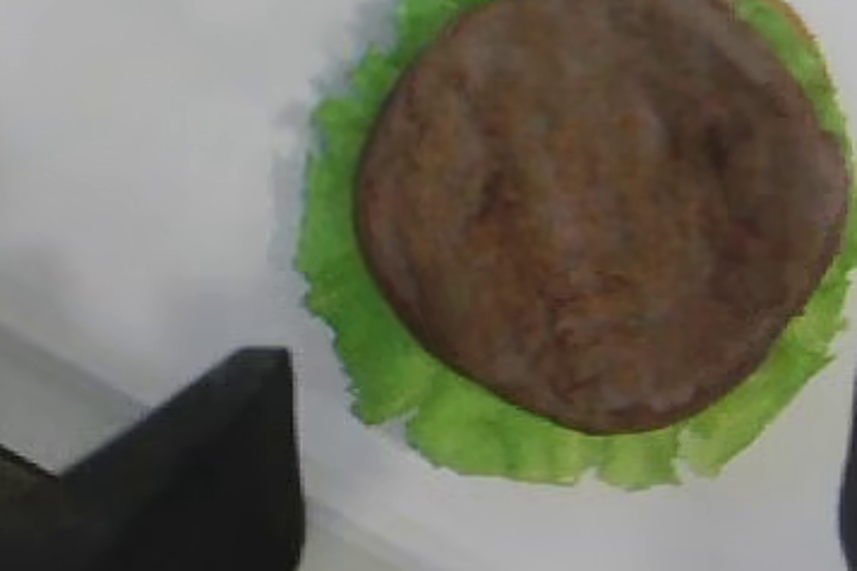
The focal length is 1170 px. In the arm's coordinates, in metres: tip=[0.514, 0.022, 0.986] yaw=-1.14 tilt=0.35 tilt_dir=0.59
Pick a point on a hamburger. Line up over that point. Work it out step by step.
Hamburger: pixel (596, 219)
Going straight down, the gripper lands at: (604, 306)
Offset right in the picture: about -0.002 m
Offset up in the picture: about 0.017 m
Picture right, in the arm's axes = (cos(yaw), sin(yaw)) = (cos(-1.14), sin(-1.14)) = (0.418, -0.909)
Picture up, in the arm's axes = (-sin(yaw), cos(yaw)) = (0.909, 0.418)
Move = offset right * picture right + offset up * picture up = -0.002 * (0.418, -0.909) + 0.017 * (0.909, 0.418) = (0.015, 0.009) m
Target = tip + move = (0.514, 0.022) + (0.015, 0.009) = (0.529, 0.031) m
Distance to move = sqrt(0.015^2 + 0.009^2) = 0.017 m
Lined up to begin with (within 0.02 m)? 0.017 < 0.02, so yes
